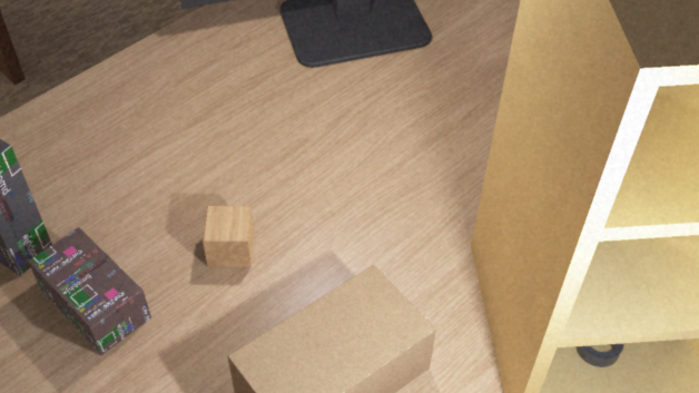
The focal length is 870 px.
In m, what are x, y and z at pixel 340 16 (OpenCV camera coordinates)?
(-0.016, -0.291, 1.401)

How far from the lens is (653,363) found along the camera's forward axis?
1010 mm

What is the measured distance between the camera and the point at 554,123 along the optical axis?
753 mm

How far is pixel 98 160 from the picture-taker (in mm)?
1219

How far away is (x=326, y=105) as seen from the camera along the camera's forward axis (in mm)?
1296

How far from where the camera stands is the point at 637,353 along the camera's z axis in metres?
1.018

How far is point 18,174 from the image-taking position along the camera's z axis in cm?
100.3

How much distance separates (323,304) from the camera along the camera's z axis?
0.967 m

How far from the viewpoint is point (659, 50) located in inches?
22.92

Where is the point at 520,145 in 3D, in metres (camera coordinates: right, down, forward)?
(0.168, -0.050, 0.865)

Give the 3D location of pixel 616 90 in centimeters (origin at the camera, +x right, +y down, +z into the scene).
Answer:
(18.4, -7.3, 61.3)

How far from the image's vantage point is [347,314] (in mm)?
959
